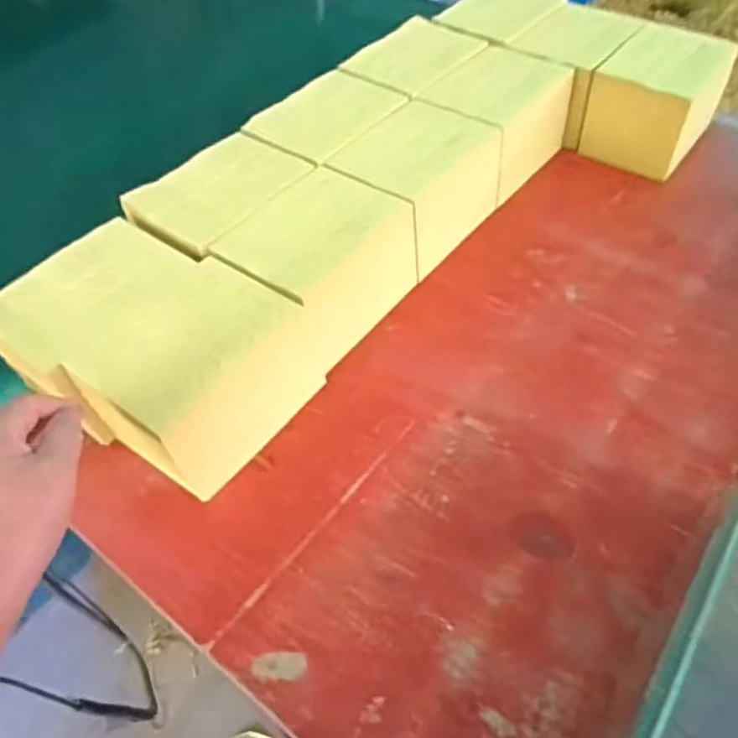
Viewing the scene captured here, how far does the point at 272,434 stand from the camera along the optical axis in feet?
1.931

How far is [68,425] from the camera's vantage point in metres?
0.401

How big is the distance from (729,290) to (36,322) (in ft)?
2.173

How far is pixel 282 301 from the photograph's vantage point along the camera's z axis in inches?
21.60

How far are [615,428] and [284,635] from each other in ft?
1.081

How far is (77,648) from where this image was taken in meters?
1.153

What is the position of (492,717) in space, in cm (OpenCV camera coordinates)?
(8.3, 23.5, 44.1)

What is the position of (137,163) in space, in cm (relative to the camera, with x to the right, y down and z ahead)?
(-80.0, -71.0, 226.1)

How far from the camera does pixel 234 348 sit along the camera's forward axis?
51.8 cm

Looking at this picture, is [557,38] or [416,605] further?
[557,38]

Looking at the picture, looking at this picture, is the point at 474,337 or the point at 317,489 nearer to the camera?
the point at 317,489

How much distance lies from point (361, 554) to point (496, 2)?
0.753m

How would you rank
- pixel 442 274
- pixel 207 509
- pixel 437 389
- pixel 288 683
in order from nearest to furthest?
pixel 288 683 → pixel 207 509 → pixel 437 389 → pixel 442 274

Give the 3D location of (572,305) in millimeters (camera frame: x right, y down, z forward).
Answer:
(209, -65, 673)

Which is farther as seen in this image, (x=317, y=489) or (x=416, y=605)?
(x=317, y=489)

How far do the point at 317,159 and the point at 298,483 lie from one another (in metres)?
0.332

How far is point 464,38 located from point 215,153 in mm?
363

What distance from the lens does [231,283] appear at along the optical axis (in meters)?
0.568

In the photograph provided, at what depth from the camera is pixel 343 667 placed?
465mm

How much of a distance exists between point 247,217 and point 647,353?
404mm

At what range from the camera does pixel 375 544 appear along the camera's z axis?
52.3 cm

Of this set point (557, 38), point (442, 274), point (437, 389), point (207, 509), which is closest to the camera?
point (207, 509)

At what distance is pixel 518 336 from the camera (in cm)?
65.5
